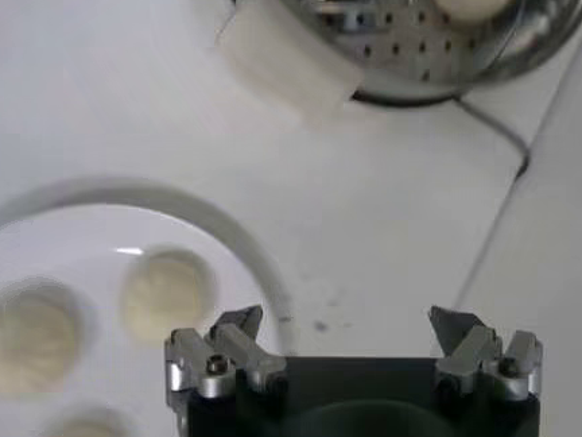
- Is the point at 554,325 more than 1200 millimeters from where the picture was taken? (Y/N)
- N
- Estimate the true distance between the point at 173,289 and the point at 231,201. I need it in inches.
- 3.9 inches
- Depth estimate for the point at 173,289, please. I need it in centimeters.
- 42.1 centimeters
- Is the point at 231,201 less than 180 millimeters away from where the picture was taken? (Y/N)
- N
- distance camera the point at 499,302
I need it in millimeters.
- 521 millimeters
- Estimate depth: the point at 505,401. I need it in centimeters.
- 14.1 centimeters
